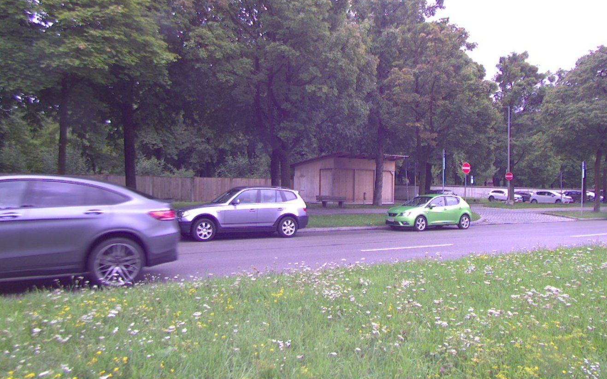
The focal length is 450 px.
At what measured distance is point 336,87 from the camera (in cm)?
1726

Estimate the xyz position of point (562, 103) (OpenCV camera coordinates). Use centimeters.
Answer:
(1743, -557, 2978)

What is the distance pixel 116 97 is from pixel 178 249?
19330 millimetres

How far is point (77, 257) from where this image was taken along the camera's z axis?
637 cm

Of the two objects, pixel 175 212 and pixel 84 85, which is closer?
pixel 175 212

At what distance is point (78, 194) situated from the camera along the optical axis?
687cm

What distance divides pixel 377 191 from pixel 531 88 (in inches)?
827

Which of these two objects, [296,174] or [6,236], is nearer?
[6,236]

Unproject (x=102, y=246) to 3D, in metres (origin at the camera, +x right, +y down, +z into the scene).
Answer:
(-2.82, 0.77, 6.51)

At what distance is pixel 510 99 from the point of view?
3997 centimetres

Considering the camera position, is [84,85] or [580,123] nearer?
[84,85]

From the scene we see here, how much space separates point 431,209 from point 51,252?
14.7m

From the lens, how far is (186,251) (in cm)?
709

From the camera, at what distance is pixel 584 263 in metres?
6.96

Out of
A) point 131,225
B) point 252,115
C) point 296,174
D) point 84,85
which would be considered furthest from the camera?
point 296,174

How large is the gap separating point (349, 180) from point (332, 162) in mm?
2033

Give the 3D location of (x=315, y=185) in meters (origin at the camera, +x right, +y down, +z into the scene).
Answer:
(0.96, -0.34, 36.11)

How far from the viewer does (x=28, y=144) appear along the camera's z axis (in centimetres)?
4751

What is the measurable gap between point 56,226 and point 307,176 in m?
31.1

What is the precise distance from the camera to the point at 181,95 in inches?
882

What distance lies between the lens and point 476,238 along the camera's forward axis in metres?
13.4

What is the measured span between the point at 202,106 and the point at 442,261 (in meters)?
21.0

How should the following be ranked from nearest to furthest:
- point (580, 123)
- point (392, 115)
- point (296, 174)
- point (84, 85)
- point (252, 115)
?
point (84, 85)
point (252, 115)
point (392, 115)
point (580, 123)
point (296, 174)
